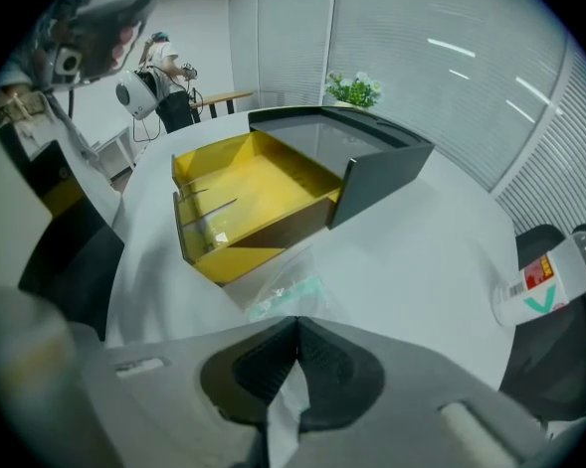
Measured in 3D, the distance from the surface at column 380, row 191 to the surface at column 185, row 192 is 238 millimeters.
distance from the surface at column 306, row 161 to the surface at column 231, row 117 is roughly 486 millimeters
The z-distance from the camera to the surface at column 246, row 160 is 241 millimeters.
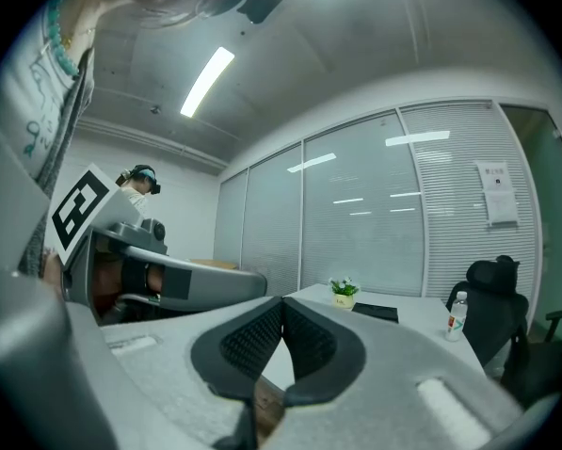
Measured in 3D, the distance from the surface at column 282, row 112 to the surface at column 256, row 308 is 2740 millimeters.
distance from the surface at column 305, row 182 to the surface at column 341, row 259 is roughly 918 millimeters
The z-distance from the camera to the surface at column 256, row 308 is 84 millimeters.
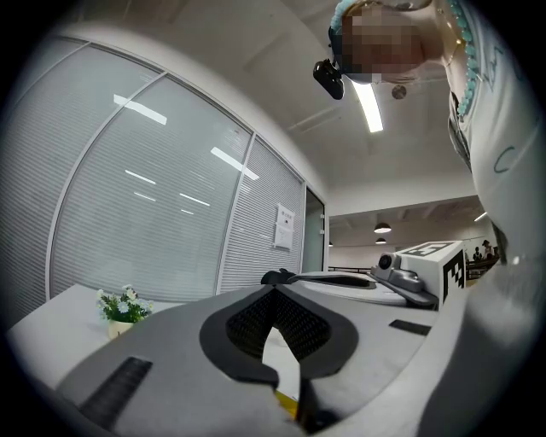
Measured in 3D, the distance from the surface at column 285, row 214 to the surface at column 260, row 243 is 509 millimeters.
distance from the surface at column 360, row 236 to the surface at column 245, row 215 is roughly 5254 millimeters
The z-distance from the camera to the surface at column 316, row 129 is 2304 millimeters.
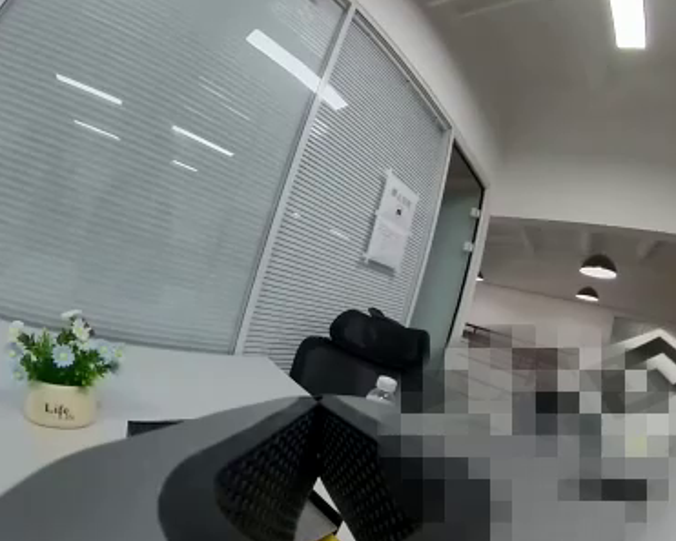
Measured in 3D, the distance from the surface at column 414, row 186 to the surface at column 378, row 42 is 845 millimeters.
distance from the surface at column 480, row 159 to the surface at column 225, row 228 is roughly 2278 millimeters
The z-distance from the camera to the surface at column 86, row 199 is 564 millimeters.
